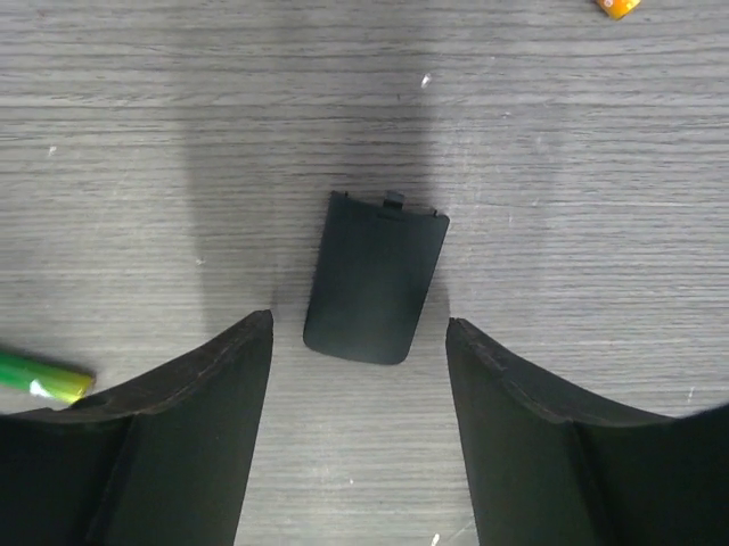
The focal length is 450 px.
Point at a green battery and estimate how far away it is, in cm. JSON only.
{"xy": [37, 378], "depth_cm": 15.2}
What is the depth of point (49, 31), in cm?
12.0
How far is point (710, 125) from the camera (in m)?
0.137
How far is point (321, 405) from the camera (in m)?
0.171
